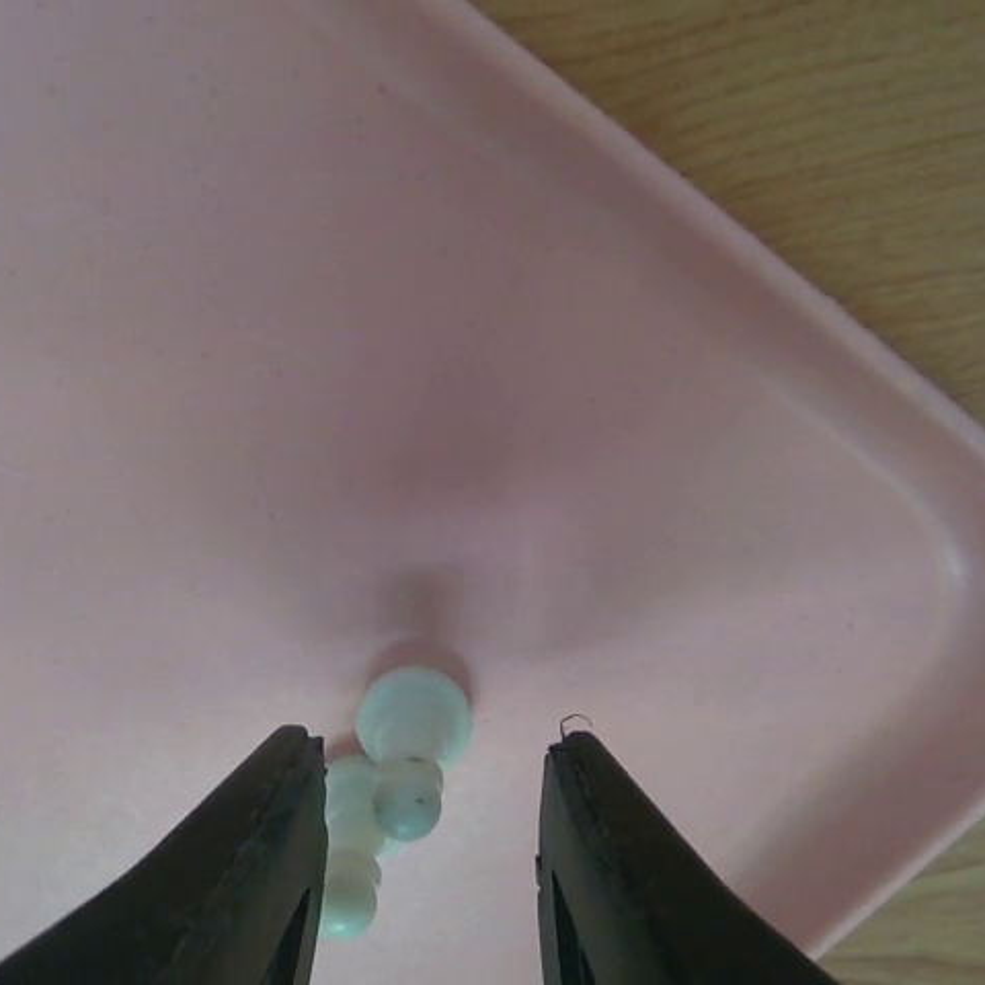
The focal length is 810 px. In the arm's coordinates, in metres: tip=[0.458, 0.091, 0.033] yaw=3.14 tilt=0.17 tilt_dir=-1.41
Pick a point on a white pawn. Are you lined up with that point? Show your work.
White pawn: pixel (415, 717)
Where the gripper would land: (442, 754)
Gap right in the image ≈ -0.003 m
Gap up in the image ≈ 0.002 m
Image right, in the arm's axes = (cos(yaw), sin(yaw)) = (cos(3.14), sin(3.14)) = (-1.000, 0.002)
Image up, in the arm's axes = (-sin(yaw), cos(yaw)) = (-0.002, -1.000)
Move = gap right × image right + gap up × image up = -0.003 × (-1.000, 0.002) + 0.002 × (-0.002, -1.000) = (0.003, -0.002) m
New position = tip + move = (0.458, 0.091) + (0.003, -0.002) = (0.461, 0.089) m
Length of the move = √(0.003² + (-0.002)²) = 0.004 m
Lined up (within 0.02 m)? 0.004 < 0.02, so yes
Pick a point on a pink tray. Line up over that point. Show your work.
Pink tray: pixel (237, 343)
Where the gripper would land: (442, 754)
Gap right in the image ≈ -0.026 m
Gap up in the image ≈ 0.049 m
Image right, in the arm's axes = (cos(yaw), sin(yaw)) = (cos(3.14), sin(3.14)) = (-1.000, 0.002)
Image up, in the arm's axes = (-sin(yaw), cos(yaw)) = (-0.002, -1.000)
Move = gap right × image right + gap up × image up = -0.026 × (-1.000, 0.002) + 0.049 × (-0.002, -1.000) = (0.026, -0.049) m
New position = tip + move = (0.458, 0.091) + (0.026, -0.049) = (0.484, 0.042) m
Length of the move = √(0.026² + (-0.049)²) = 0.055 m
Lined up to begin with (within 0.02 m)? 0.055 ≥ 0.02, so no
